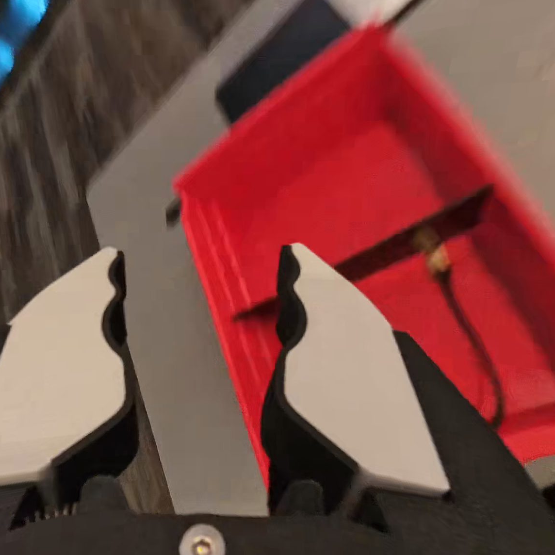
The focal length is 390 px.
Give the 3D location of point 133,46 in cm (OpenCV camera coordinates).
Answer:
(-71.8, -113.1, 180.2)

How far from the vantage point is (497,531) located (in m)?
0.06

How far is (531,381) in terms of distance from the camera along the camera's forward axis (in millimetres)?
306

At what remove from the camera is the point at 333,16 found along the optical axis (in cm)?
42.5

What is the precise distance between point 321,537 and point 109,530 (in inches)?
1.09

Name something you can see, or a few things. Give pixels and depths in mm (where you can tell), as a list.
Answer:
- cable (468,329)
- black divider (398,248)
- bin (548,248): 227 mm

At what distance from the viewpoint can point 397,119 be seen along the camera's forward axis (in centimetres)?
37.6

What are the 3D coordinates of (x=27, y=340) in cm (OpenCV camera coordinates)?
(-5.5, 1.4, 7.7)

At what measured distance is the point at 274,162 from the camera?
379 mm

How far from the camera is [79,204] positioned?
1847mm

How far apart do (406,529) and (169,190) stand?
499 mm

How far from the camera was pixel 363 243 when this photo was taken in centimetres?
37.2

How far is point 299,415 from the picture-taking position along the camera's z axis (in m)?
0.07
